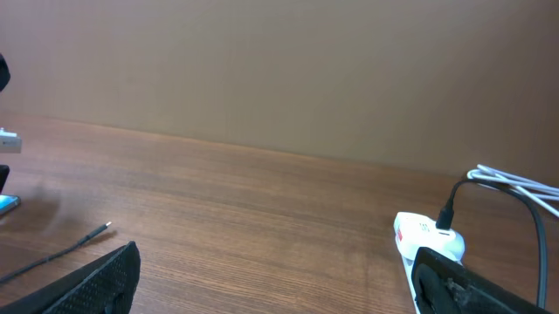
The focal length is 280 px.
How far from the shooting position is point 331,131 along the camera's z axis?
1.984 feet

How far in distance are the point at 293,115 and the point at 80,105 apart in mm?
520

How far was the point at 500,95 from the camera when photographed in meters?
0.520

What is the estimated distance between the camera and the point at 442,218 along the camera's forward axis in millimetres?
327

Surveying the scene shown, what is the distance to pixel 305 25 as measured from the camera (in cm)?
52.9

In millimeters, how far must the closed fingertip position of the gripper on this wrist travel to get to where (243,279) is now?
243

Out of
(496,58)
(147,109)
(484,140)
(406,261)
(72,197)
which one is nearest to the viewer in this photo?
(406,261)

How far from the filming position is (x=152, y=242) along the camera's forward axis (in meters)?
0.351

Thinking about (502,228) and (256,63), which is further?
(256,63)

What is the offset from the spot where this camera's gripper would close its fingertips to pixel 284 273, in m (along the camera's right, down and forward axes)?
(0.009, 0.100, 0.230)

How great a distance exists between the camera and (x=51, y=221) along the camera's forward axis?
0.371 m

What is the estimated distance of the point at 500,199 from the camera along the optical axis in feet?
1.699

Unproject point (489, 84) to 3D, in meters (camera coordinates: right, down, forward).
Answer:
(0.392, -0.133, 0.516)

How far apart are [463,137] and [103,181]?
67.2 cm

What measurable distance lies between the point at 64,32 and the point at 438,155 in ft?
2.782

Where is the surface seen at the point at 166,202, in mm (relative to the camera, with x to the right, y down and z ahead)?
(-167, 71, 428)

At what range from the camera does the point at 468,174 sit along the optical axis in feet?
1.915

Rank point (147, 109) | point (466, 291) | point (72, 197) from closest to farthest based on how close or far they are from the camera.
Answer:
1. point (466, 291)
2. point (72, 197)
3. point (147, 109)

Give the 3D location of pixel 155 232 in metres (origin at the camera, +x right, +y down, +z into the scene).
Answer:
(-0.159, 0.100, 0.369)

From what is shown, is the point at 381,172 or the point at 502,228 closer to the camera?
the point at 502,228

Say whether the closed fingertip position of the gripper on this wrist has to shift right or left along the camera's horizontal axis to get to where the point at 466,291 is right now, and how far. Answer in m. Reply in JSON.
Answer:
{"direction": "right", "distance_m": 0.047}

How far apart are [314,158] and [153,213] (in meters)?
0.344

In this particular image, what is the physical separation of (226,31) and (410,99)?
0.386m

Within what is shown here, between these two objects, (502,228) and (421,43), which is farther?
(421,43)

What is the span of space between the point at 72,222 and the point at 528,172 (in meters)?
0.804

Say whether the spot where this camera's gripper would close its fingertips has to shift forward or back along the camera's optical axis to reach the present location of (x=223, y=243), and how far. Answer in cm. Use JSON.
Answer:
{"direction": "forward", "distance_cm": 26.6}

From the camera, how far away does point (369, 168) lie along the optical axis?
0.592 meters
